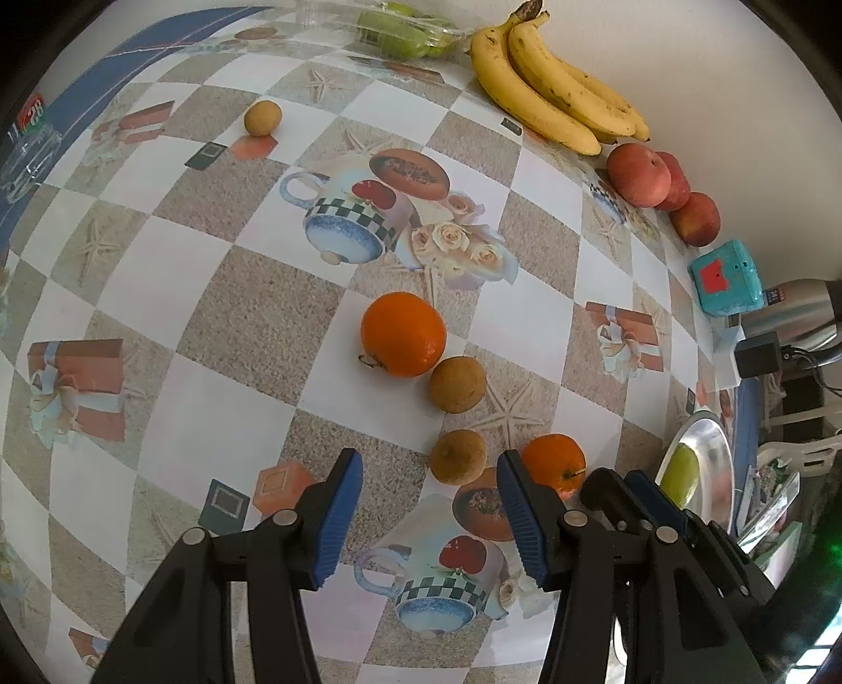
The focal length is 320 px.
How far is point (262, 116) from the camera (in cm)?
12.8
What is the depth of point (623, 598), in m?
0.07
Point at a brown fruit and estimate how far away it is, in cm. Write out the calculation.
Position in the image: (457, 381)
Edges: (457, 356), (457, 413)
Size in the image = 413 - 356 = 57 px
Actual size ~ 2.4 cm
Distance = focal length * actual size / size in the image = 320 * 2.4 / 57 = 13.5 cm
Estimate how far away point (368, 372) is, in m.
0.14
